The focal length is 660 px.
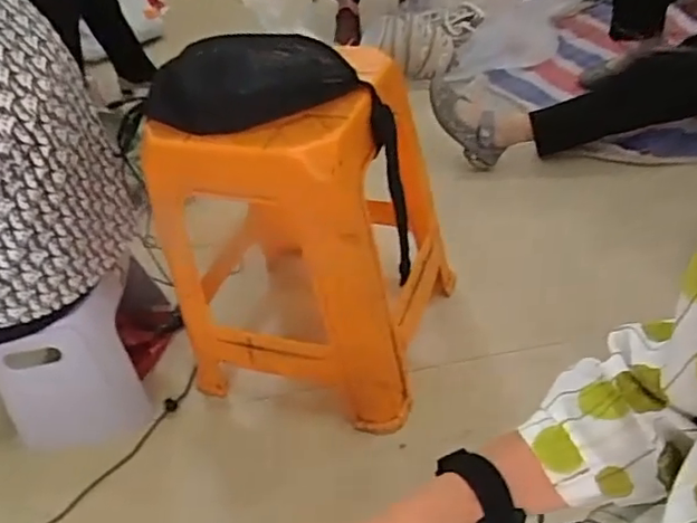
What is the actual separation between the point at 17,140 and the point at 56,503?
57.5cm

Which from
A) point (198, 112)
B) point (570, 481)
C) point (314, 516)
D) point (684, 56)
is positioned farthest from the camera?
point (684, 56)

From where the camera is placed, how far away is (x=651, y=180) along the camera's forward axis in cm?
135.1

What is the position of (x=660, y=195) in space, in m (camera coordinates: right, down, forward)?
(0.619, -0.132, 1.314)

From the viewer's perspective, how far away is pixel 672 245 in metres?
1.17

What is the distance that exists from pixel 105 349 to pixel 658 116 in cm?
120.4

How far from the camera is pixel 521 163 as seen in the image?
146.0cm

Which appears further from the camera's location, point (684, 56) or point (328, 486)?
point (684, 56)

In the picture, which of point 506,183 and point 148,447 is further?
point 506,183

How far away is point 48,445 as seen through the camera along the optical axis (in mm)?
1092

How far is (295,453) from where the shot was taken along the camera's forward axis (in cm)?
102.1

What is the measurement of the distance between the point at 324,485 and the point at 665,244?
0.72 meters

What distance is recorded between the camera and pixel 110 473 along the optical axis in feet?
3.40

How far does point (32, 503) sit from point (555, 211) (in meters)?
1.08

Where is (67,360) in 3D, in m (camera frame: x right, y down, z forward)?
(-0.429, 0.151, 1.013)

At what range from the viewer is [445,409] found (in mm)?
1038

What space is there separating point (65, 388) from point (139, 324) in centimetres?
25.7

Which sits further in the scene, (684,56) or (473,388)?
(684,56)

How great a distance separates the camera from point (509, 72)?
5.680ft

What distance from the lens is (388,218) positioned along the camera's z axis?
1251mm

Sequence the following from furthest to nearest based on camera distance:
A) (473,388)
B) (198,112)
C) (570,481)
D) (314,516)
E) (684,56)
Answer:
1. (684,56)
2. (473,388)
3. (314,516)
4. (198,112)
5. (570,481)

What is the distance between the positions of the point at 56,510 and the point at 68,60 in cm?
67.1

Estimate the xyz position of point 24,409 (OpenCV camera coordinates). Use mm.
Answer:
(-517, 236, 1055)
